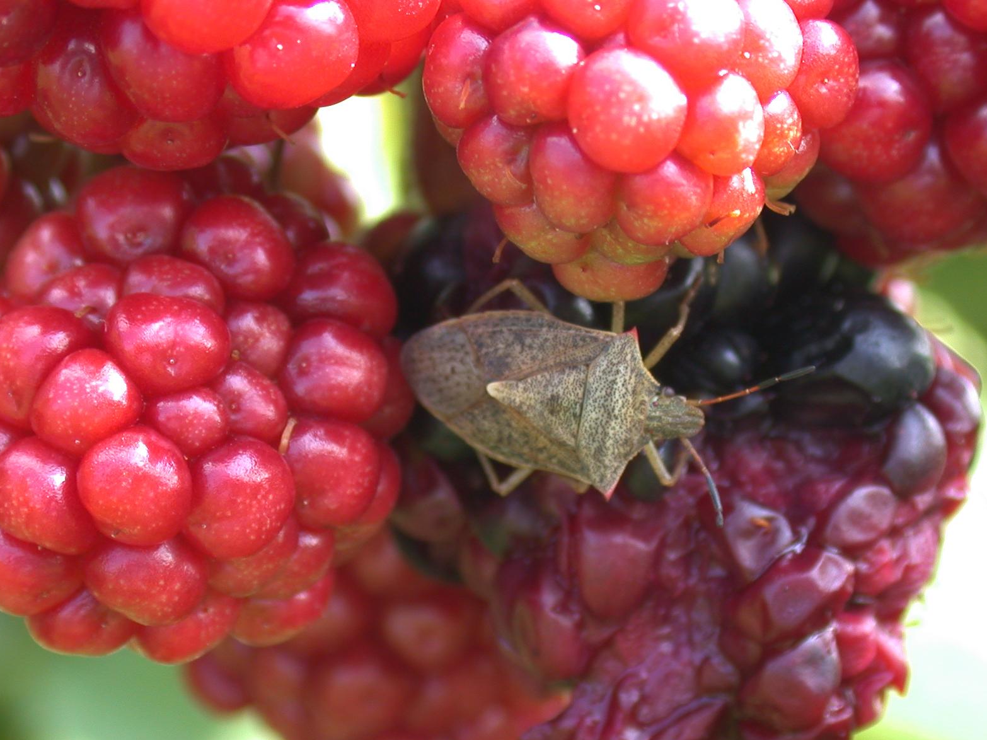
Query: How far is the red unripe blackberry at (384, 681) from me, looking through this camera? Use a full sentence.
Result: The red unripe blackberry at (384, 681) has a depth from the camera of 7.5 cm.
